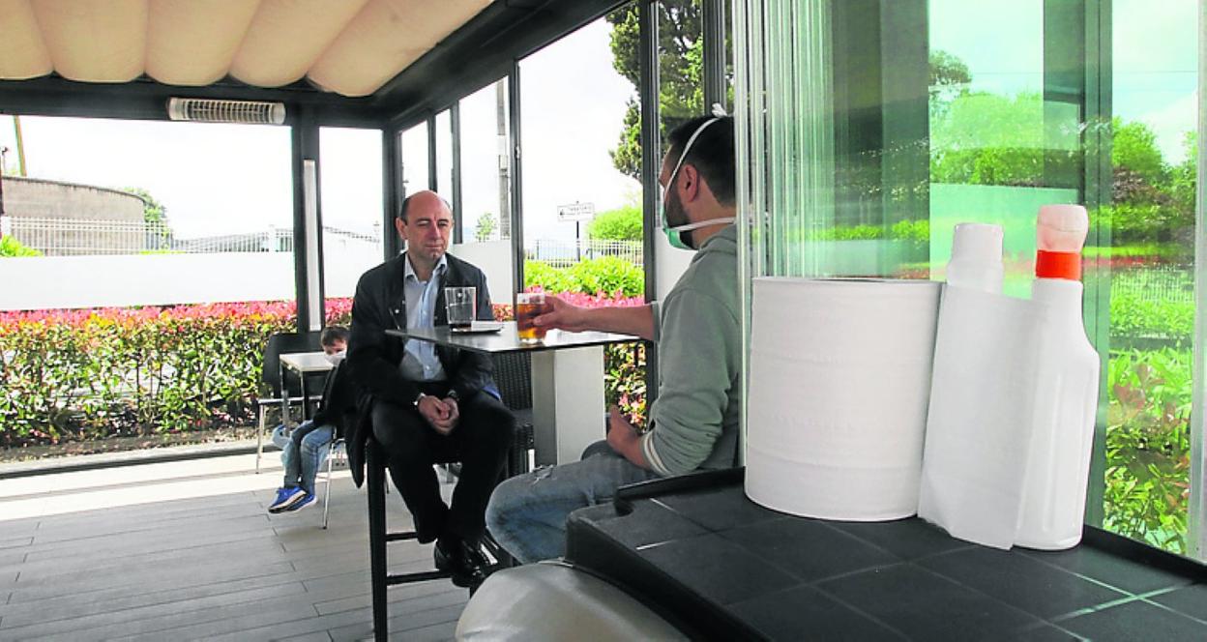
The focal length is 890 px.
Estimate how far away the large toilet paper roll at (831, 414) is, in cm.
90.0
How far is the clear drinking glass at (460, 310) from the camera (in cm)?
297.9
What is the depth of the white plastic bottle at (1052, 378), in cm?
79.9
